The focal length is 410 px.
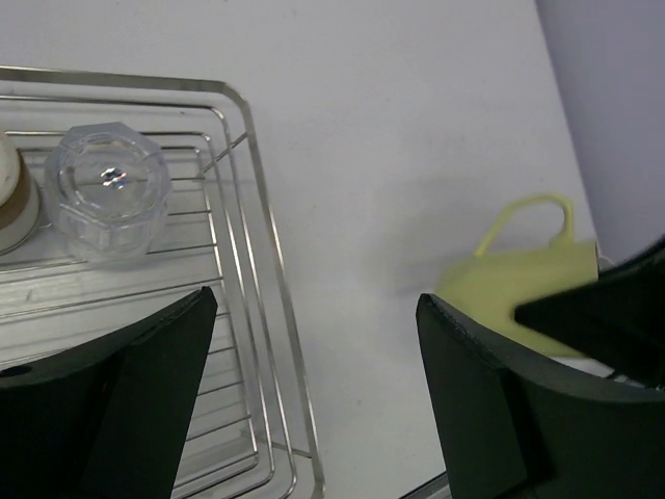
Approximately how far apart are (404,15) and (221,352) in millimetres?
503

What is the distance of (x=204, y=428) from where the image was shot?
34.5 centimetres

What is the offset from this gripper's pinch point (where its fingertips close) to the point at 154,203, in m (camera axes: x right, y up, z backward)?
(-0.103, 0.048, -0.101)

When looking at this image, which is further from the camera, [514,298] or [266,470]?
[266,470]

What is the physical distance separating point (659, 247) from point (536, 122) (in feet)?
1.674

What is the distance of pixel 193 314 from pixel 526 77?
2.435ft

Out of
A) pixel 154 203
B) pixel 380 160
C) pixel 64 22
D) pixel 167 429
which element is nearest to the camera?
pixel 167 429

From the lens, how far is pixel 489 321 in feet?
0.989

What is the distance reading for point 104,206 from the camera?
234mm

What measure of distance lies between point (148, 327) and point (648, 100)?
838 mm

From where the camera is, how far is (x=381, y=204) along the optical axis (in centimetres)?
48.2

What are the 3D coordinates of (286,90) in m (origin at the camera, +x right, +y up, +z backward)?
(-0.049, 0.176, -0.443)

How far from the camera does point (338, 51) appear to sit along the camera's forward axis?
19.24 inches

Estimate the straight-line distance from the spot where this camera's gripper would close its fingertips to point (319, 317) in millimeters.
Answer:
272

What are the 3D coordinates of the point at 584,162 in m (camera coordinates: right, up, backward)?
(0.474, 0.167, -0.754)

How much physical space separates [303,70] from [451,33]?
0.924 ft

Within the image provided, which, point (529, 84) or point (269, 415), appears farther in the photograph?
point (529, 84)

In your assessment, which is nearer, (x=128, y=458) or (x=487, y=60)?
(x=128, y=458)

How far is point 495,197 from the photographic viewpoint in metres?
0.588

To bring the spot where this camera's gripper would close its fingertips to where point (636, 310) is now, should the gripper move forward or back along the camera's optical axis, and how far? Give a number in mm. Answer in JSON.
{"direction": "forward", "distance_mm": 79}

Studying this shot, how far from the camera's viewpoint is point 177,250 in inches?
13.99

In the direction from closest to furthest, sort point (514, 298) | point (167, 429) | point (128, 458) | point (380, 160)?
point (128, 458) < point (167, 429) < point (514, 298) < point (380, 160)

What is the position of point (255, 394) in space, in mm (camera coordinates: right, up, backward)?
(-69, -130, -371)

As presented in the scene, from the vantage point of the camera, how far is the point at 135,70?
1.210 ft

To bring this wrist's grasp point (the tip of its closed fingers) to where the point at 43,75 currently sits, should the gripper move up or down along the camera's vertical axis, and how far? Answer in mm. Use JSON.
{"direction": "up", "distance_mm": 121}

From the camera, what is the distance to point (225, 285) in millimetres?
375

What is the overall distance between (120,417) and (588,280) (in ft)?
0.929
